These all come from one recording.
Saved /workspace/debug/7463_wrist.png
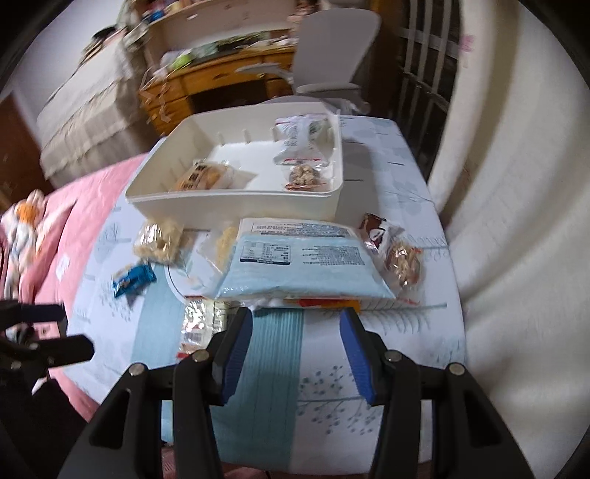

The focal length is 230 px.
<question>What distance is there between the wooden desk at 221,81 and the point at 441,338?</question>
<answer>1435 mm</answer>
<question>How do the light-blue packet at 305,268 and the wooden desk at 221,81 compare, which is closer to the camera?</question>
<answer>the light-blue packet</answer>
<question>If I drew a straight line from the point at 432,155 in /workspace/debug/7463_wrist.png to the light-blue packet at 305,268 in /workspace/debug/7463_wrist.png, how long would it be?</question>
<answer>656 mm</answer>
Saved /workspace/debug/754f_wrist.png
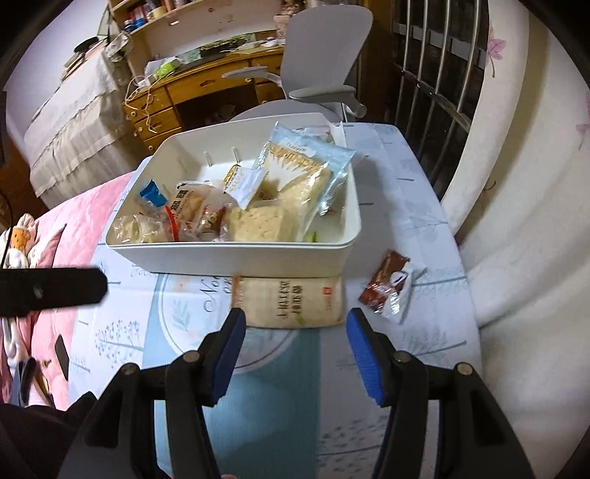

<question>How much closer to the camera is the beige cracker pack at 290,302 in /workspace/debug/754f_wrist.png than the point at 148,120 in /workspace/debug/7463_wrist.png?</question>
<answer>903 mm</answer>
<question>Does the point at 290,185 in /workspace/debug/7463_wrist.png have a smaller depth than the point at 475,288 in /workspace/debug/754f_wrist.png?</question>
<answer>no</answer>
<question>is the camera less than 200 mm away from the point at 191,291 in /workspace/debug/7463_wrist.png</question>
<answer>no</answer>
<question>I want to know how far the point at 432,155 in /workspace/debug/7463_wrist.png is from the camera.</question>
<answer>570 mm</answer>
